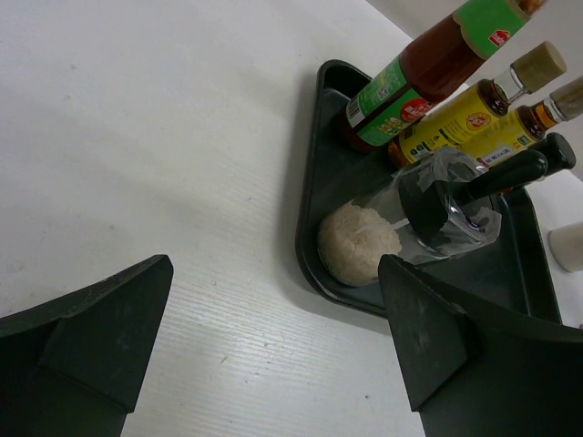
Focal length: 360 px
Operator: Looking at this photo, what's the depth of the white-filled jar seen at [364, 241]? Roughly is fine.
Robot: approx. 0.24 meters
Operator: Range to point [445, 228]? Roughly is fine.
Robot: approx. 0.19 meters
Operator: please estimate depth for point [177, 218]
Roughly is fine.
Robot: approx. 0.22 meters
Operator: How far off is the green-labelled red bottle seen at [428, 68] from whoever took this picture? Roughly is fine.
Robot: approx. 0.26 meters
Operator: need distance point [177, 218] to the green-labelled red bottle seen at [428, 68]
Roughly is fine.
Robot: approx. 0.21 meters
